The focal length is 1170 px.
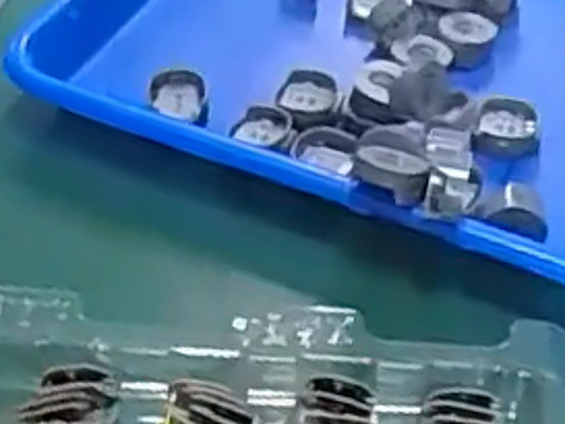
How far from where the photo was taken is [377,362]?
0.380 meters

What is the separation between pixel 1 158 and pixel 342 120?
0.141 metres

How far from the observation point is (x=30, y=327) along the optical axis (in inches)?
15.33

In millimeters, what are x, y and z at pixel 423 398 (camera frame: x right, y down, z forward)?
(46, 61, 380)

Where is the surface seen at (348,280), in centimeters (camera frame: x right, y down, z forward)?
(2.6, 2.6, 44.9)

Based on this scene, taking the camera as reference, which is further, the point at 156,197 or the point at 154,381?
the point at 156,197

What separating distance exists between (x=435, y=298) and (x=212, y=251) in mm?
90

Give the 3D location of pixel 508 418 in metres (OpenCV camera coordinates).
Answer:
(0.073, 0.067, 0.376)

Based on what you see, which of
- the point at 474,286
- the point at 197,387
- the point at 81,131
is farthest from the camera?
the point at 81,131

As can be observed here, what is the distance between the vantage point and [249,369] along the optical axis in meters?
0.382

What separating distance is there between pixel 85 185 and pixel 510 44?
21.0cm

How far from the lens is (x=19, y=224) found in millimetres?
467

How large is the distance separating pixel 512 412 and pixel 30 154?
23.0 centimetres

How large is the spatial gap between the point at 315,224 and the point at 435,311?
0.062 m

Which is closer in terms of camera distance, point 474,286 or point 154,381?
point 154,381

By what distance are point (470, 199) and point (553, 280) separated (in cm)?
4.7

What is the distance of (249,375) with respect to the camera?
0.383m

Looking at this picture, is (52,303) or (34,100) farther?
(34,100)

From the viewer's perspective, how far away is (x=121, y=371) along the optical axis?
387 millimetres

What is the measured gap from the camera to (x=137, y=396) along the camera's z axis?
386 mm

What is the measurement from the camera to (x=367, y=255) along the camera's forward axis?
0.458 m

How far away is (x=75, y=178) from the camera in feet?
1.591

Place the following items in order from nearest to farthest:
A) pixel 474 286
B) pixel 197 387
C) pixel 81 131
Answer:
pixel 197 387
pixel 474 286
pixel 81 131
